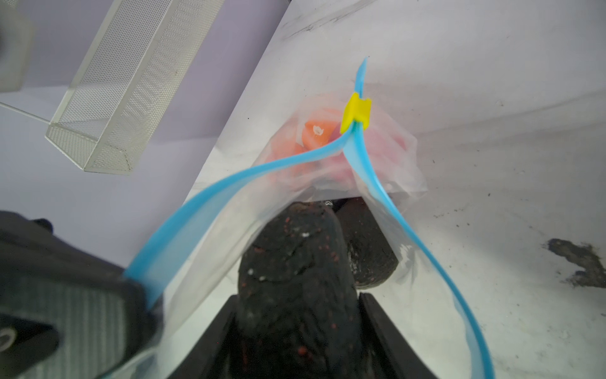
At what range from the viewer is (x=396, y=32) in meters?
0.280

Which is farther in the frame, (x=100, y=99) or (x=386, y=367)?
(x=100, y=99)

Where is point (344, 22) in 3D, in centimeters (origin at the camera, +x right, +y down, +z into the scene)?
(7.3, -24.6, 34.8)

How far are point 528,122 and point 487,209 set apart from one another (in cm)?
7.5

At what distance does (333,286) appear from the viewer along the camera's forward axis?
0.244 ft

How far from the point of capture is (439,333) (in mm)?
167

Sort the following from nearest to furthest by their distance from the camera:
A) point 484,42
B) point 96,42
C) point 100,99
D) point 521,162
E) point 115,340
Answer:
point 115,340 → point 521,162 → point 484,42 → point 96,42 → point 100,99

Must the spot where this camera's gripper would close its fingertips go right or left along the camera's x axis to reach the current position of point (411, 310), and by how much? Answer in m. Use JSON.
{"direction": "right", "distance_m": 0.097}

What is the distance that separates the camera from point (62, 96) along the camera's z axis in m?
0.340

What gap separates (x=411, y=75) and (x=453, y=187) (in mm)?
135

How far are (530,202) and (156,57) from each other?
420 mm

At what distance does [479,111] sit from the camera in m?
0.197

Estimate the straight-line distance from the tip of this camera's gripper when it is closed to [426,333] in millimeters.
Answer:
144

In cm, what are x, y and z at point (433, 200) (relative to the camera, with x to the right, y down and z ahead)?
(12.5, 1.5, 19.7)

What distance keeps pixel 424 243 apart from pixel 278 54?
0.420 meters

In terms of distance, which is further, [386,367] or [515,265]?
[515,265]

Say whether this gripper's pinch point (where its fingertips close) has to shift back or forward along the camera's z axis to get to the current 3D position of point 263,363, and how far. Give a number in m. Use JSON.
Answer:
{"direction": "back", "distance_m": 0.031}

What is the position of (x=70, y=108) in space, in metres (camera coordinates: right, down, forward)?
(-0.368, -0.112, 0.339)

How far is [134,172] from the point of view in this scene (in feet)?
1.500

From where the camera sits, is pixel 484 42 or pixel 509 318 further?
pixel 484 42

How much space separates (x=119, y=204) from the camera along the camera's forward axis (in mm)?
464

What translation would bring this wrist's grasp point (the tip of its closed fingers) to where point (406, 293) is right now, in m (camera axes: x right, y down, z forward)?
(0.096, 0.041, 0.093)

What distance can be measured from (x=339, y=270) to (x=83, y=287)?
0.071m

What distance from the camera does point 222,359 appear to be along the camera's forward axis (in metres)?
0.068

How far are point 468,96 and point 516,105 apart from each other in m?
0.036

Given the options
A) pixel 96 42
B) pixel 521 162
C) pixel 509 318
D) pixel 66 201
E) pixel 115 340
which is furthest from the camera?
pixel 66 201

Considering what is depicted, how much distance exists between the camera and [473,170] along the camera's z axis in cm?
18.6
